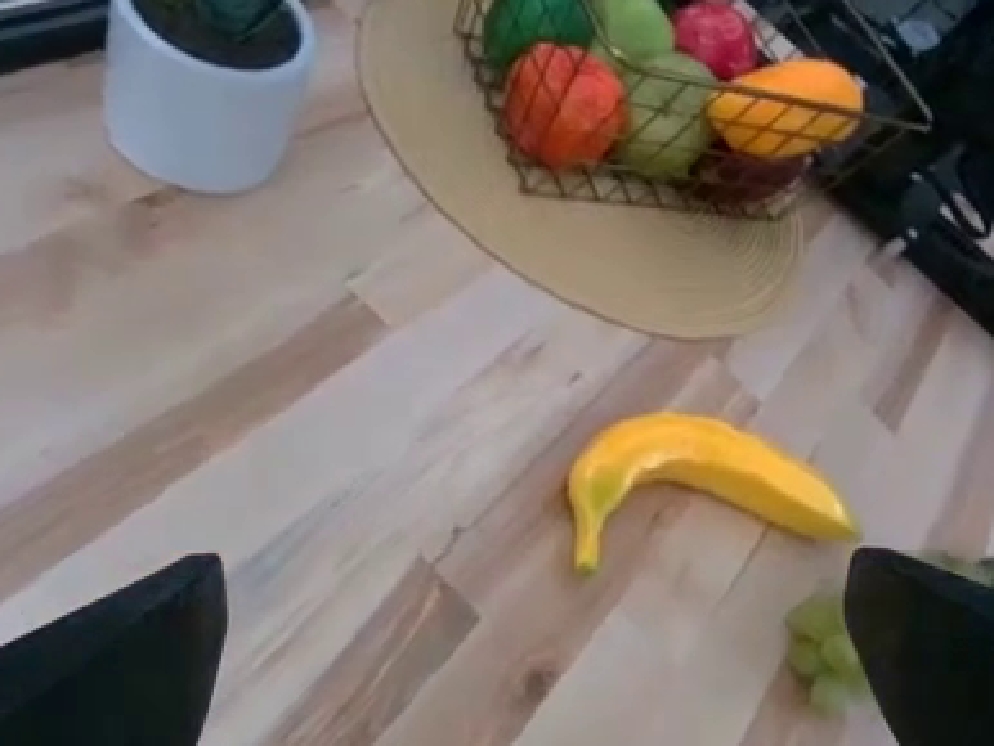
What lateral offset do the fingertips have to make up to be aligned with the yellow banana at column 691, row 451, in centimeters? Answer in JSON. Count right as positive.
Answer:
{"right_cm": 10.8}
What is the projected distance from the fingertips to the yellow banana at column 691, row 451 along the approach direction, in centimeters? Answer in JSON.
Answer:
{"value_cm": 31.1}
